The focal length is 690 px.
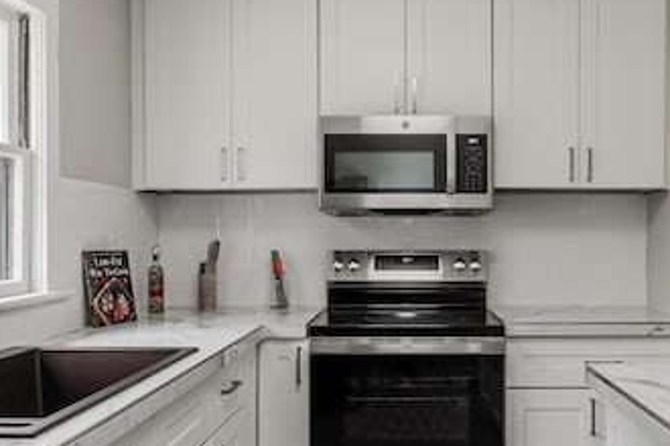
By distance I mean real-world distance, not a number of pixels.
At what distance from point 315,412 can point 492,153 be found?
1.27 m

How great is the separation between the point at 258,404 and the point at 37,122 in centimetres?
128

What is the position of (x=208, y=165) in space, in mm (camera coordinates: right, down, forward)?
(-544, -248, 3115)

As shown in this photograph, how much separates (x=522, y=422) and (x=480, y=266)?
771mm

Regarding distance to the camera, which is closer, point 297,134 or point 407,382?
point 407,382

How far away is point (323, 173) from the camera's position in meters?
2.92

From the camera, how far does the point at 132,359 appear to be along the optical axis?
2021 mm

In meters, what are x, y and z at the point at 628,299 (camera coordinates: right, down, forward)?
(1.40, 0.36, 3.17)

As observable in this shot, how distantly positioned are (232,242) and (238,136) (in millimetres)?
544

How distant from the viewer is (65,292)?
2.48m

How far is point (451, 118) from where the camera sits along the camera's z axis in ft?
9.39

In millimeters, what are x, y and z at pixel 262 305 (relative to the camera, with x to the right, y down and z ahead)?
(-335, 397, 3342)

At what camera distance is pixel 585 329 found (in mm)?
2647

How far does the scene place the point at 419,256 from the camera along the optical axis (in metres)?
3.19

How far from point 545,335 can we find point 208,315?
1437mm

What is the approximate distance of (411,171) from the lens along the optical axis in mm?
2890

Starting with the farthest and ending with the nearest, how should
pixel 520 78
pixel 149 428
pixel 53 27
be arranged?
pixel 520 78 → pixel 53 27 → pixel 149 428

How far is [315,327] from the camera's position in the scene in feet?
8.75

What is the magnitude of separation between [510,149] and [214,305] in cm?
152

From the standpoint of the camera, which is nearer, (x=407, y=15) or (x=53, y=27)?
(x=53, y=27)

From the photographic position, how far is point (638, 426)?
4.41 ft

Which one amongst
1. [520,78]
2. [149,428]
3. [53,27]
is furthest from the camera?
[520,78]
